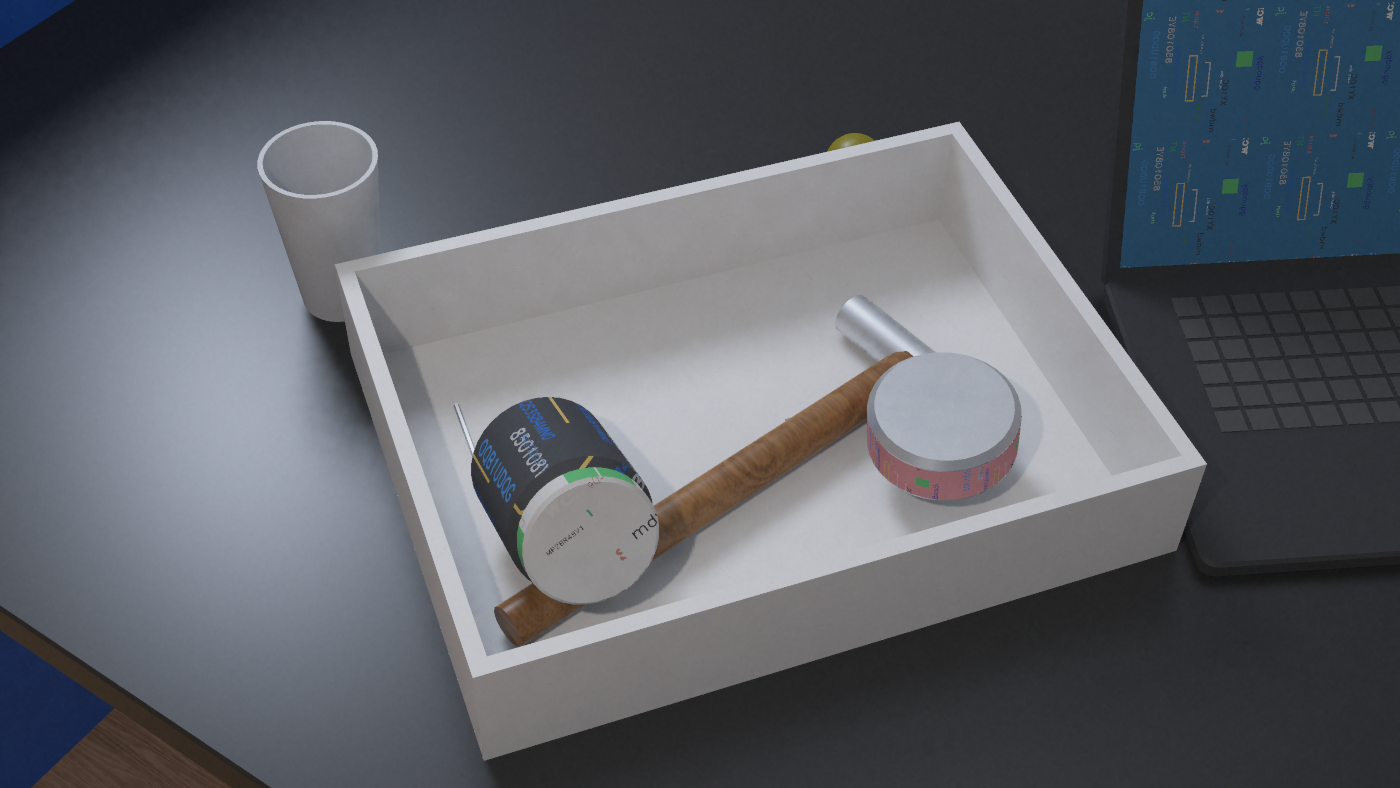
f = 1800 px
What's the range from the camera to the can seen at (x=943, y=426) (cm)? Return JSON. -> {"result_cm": 98.3}
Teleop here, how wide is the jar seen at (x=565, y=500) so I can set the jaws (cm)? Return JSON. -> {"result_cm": 7.5}
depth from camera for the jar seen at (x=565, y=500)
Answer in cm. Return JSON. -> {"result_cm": 88.8}
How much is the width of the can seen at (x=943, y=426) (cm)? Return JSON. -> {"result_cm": 8.3}
